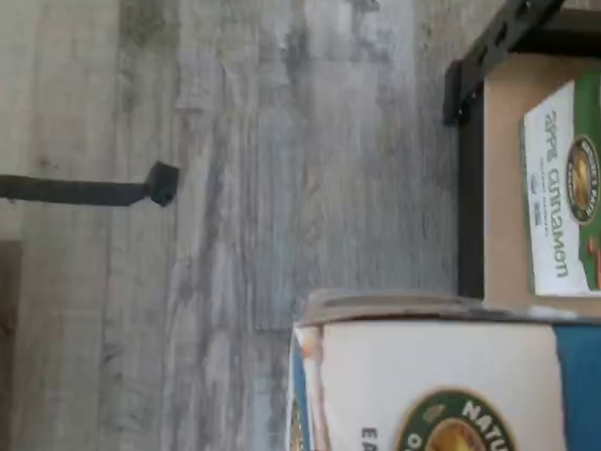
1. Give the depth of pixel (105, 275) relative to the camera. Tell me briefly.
Seen from the camera, pixel (105, 275) lies at a depth of 51.1 cm.
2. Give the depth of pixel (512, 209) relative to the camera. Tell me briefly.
Seen from the camera, pixel (512, 209) lies at a depth of 44.8 cm.
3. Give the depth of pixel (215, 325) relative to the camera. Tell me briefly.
Seen from the camera, pixel (215, 325) lies at a depth of 50.6 cm.
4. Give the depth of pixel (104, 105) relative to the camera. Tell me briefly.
Seen from the camera, pixel (104, 105) lies at a depth of 53.2 cm.
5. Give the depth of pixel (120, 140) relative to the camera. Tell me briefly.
Seen from the camera, pixel (120, 140) lies at a depth of 52.8 cm.
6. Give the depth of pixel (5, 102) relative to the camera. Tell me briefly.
Seen from the camera, pixel (5, 102) lies at a depth of 53.0 cm.
